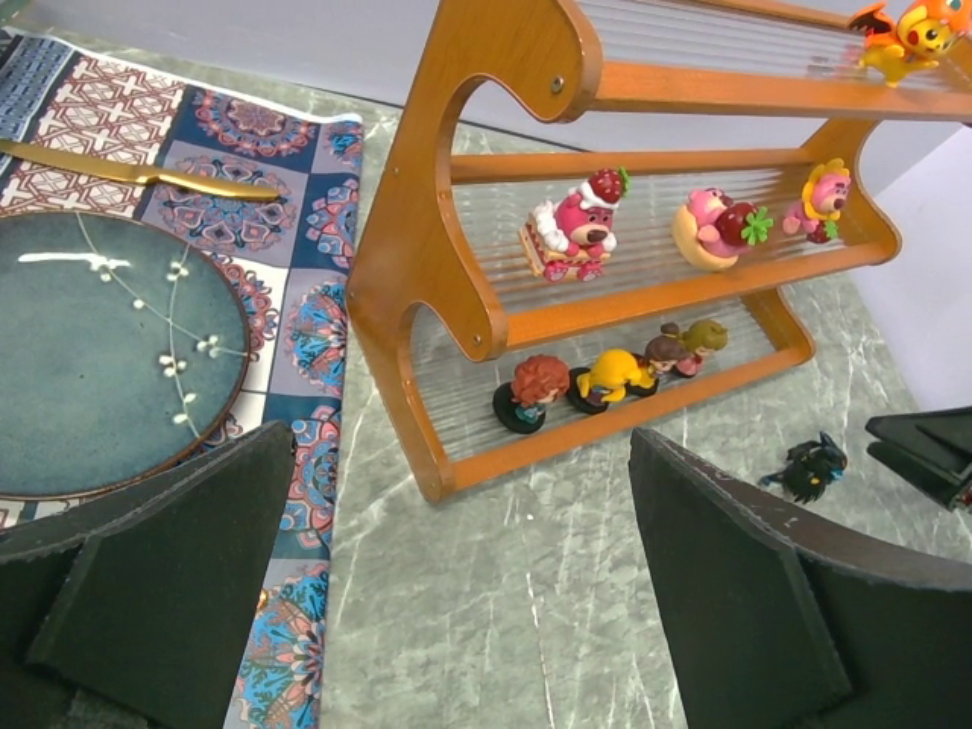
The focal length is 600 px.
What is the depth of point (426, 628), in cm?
39.6
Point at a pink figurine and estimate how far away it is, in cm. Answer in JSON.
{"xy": [814, 213], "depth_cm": 50.9}
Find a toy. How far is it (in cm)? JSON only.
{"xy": [568, 239], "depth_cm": 35.5}
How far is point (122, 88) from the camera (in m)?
0.516
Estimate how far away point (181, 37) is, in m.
0.547
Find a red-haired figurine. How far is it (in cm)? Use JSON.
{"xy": [541, 378], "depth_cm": 44.3}
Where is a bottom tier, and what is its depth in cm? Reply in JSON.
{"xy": [770, 342], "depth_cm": 69.7}
